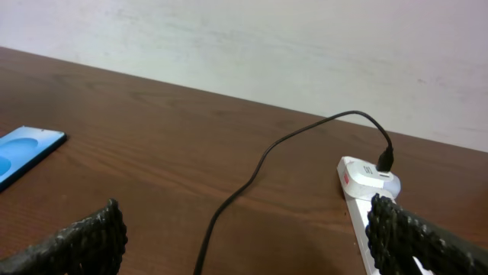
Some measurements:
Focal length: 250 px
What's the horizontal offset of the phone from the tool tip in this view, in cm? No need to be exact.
31 cm to the left
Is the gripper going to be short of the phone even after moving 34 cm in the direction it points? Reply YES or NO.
NO
